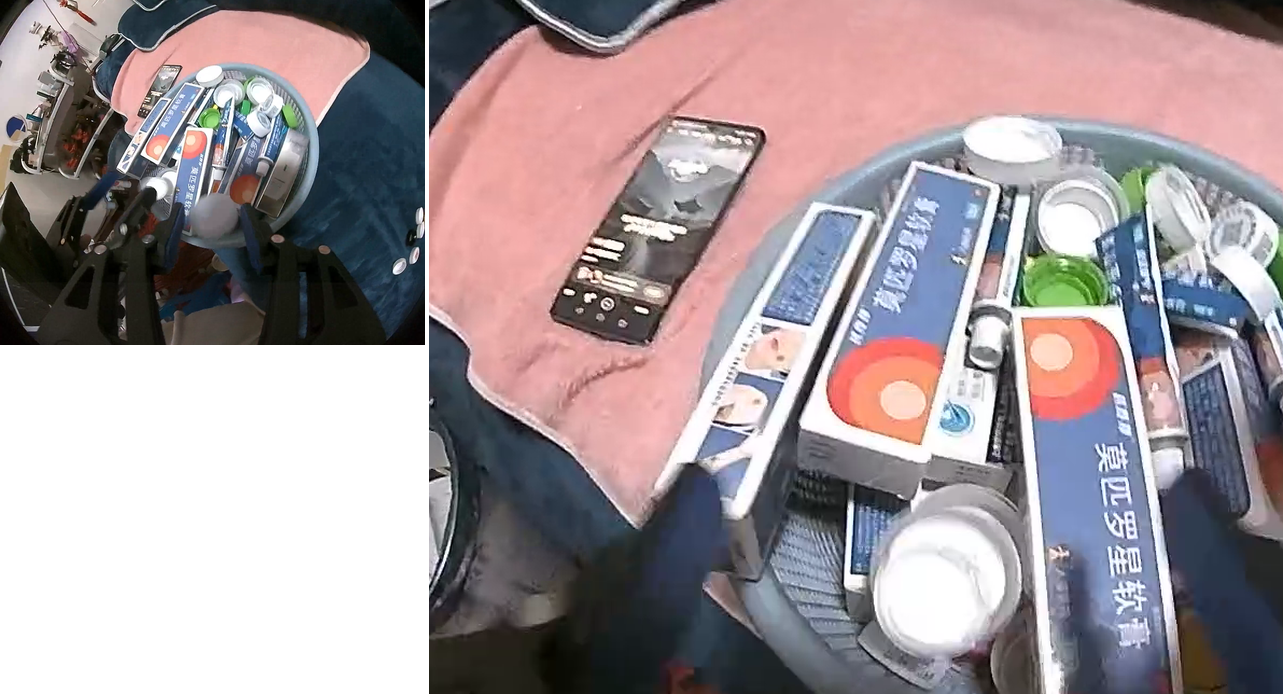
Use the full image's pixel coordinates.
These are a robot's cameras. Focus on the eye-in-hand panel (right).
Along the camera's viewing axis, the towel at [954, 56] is 16.7 inches out.
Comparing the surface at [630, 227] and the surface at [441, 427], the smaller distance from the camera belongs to the surface at [630, 227].
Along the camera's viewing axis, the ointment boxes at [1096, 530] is 6.2 inches out.
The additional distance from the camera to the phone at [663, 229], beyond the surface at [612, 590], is 10.3 inches.
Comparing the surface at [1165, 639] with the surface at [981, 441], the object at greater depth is the surface at [981, 441].
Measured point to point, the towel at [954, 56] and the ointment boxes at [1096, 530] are 14.3 inches apart.
